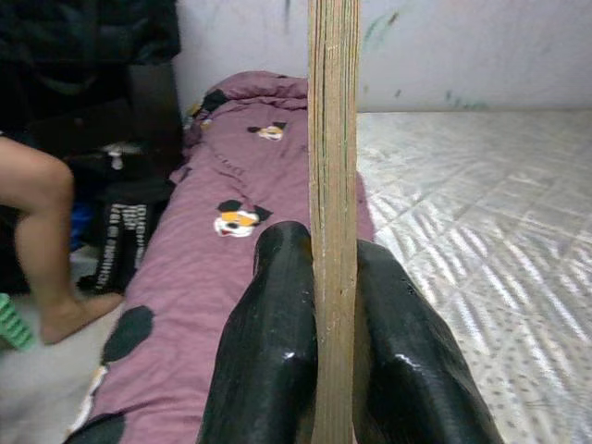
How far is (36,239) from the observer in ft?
2.837

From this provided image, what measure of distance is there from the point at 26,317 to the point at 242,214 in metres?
0.732

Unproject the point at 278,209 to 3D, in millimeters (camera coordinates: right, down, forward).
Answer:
(-37, -26, 773)

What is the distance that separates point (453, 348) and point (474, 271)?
645 mm

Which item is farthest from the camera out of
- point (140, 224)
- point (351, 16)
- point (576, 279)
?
point (140, 224)

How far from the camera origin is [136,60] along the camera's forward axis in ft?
2.985

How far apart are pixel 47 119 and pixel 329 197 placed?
112.6 cm

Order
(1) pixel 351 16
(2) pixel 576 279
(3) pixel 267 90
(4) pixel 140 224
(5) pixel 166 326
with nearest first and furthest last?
(1) pixel 351 16 → (5) pixel 166 326 → (2) pixel 576 279 → (4) pixel 140 224 → (3) pixel 267 90

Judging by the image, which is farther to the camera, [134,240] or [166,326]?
[134,240]

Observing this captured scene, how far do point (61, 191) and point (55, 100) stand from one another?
25.0cm

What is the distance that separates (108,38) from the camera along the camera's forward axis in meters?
0.863

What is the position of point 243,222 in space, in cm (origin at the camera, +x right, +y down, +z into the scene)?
(-10.6, 0.1, 74.9)

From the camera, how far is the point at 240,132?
44.05 inches

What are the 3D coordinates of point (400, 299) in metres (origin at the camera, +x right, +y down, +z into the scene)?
(0.018, 0.013, 0.064)

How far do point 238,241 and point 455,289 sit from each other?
1.259 ft

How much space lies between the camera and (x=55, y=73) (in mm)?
889

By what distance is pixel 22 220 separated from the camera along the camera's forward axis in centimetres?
85.4

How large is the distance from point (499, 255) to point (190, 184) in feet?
2.187

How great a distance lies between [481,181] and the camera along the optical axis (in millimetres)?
915

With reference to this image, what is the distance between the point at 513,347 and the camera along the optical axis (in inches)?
19.98

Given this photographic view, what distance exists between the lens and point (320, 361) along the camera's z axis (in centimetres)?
6.9

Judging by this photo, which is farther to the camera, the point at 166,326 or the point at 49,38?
the point at 49,38

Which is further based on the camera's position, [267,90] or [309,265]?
[267,90]
